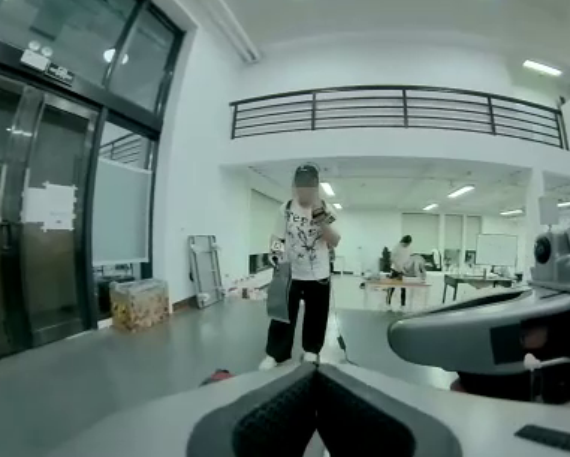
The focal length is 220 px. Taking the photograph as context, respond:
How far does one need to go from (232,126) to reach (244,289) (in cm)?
310.0

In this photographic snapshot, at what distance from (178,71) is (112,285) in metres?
3.154

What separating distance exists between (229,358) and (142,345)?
0.922 m

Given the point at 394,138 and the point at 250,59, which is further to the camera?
the point at 250,59

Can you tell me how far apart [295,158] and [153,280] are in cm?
272.7

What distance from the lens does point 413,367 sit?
57.90 inches

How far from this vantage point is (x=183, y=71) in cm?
303.2

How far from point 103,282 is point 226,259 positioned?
2213 millimetres

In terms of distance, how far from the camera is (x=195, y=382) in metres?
1.405

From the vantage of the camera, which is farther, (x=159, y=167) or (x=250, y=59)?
(x=250, y=59)

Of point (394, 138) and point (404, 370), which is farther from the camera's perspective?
point (394, 138)

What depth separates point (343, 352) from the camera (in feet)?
6.050

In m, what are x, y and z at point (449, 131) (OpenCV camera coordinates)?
(2.472, -1.574, 2.852)

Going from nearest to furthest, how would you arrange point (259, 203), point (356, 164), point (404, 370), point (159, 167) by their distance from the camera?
point (404, 370), point (159, 167), point (356, 164), point (259, 203)

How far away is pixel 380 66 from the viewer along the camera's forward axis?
3380mm

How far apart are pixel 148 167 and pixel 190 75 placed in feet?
5.041

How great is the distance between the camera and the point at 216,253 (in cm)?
376.1

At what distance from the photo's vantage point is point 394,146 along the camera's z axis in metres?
3.117

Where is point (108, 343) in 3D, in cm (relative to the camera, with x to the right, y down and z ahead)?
(-179.0, 108.3, 180.9)

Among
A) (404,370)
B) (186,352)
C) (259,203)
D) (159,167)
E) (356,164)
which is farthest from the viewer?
(259,203)

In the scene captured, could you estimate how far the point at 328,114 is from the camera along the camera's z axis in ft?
11.880

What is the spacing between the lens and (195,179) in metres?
3.441

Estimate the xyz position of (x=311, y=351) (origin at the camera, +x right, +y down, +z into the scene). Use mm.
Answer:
(225, 1102, 1839)
